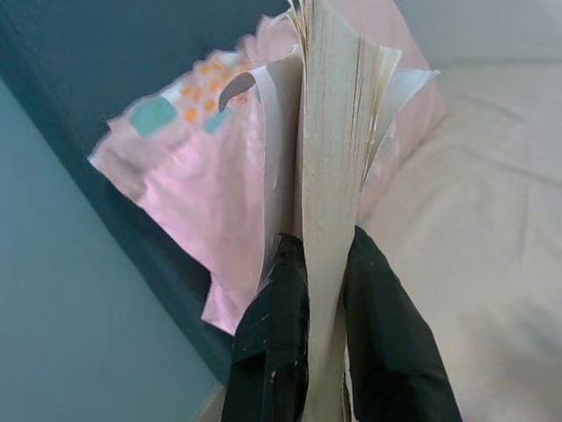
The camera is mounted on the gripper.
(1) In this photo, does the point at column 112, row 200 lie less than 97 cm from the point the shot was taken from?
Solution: yep
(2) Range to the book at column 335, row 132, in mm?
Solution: 89 mm
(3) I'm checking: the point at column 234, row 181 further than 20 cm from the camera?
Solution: yep
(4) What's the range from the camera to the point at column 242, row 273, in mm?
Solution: 453 mm
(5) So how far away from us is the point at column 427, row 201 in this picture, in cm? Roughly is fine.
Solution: 61 cm
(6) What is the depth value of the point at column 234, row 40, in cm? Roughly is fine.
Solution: 55 cm
